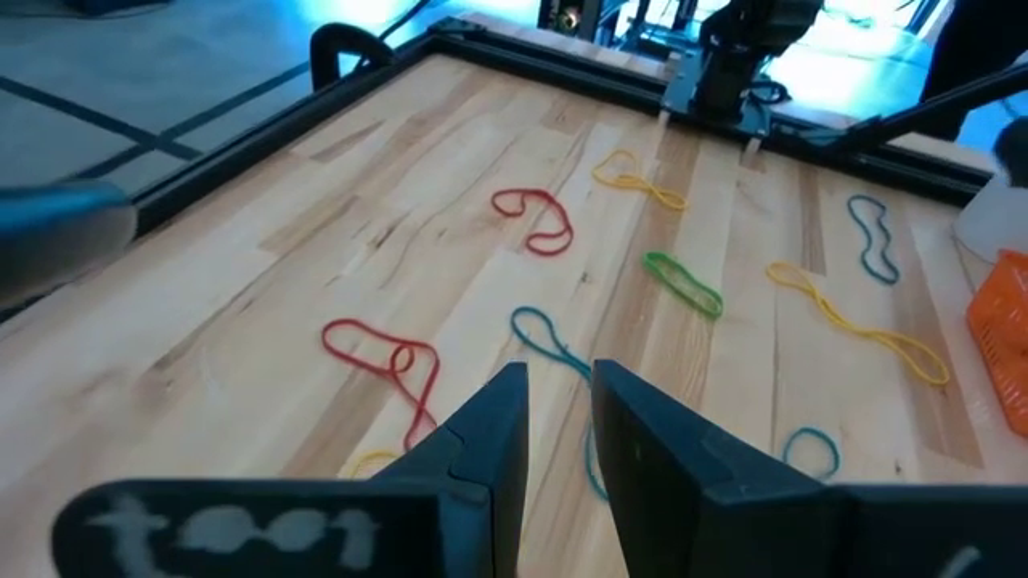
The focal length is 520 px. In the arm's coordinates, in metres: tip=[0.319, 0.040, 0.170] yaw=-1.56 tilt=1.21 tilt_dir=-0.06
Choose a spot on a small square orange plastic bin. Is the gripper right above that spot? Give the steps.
Small square orange plastic bin: at (998, 312)
Spot straight below the gripper: below the picture
Gap right in the picture: about 0.375 m
Gap up in the picture: about 0.213 m
Picture right, in the arm's axes = (cos(yaw), sin(yaw)) = (cos(-1.56), sin(-1.56)) = (0.011, -1.000)
Picture up, in the arm's axes = (-sin(yaw), cos(yaw)) = (1.000, 0.011)
Move = gap right * picture right + gap up * picture up = 0.375 * (0.011, -1.000) + 0.213 * (1.000, 0.011) = (0.217, -0.373) m
Target = tip + move = (0.319, 0.040) + (0.217, -0.373) = (0.536, -0.333) m
Length of the move = sqrt(0.217^2 + (-0.373)^2) = 0.432 m
Lined up (within 0.02 m)? 0.432 >= 0.02, so no
